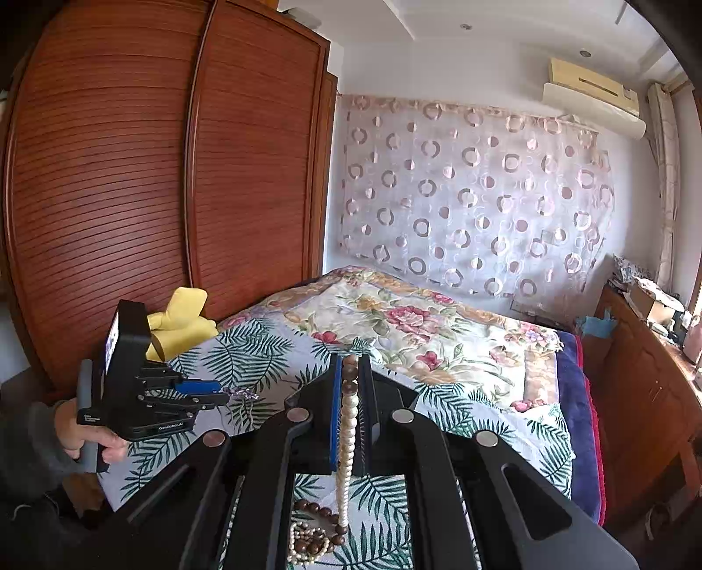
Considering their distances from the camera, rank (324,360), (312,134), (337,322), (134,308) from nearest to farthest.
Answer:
(134,308), (324,360), (337,322), (312,134)

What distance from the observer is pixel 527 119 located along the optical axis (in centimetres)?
132.2

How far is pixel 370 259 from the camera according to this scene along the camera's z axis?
2.37m

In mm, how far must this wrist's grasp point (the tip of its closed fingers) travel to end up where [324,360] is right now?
360

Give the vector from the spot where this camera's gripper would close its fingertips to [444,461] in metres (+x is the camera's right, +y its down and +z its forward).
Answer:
(0.024, 0.007, -0.071)

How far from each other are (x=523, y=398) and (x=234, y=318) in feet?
3.67

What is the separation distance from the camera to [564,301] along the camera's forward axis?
5.175ft

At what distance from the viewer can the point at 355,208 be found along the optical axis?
2.27m

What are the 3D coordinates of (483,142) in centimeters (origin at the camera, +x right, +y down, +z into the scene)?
(98.3, -112.2, 157.1)

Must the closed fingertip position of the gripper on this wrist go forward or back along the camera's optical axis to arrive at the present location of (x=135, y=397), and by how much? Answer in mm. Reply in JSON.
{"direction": "forward", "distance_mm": 54}

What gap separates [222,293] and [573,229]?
223.0 cm

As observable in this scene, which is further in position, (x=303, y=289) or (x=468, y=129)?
(x=468, y=129)

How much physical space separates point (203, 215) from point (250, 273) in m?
0.38

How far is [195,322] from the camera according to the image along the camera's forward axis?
699 mm

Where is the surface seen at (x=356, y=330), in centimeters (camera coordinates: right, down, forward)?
(2.6, 14.0, 107.9)

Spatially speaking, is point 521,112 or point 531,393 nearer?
point 531,393

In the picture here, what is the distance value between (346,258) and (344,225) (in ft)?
0.98

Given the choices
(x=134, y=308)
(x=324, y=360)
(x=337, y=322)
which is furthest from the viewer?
(x=337, y=322)

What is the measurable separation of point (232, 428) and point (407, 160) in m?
2.12

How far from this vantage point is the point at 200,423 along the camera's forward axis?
30.8cm

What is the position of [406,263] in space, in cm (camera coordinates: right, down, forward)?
(47.3, -27.1, 220.8)

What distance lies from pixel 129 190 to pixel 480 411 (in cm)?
107.5

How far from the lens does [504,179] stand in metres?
1.59

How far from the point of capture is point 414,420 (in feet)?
0.25

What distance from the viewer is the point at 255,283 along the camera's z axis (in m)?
1.22

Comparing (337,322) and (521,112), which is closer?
(337,322)

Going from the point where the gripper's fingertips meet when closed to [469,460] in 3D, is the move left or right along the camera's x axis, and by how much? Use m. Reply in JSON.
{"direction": "right", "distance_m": 0.035}
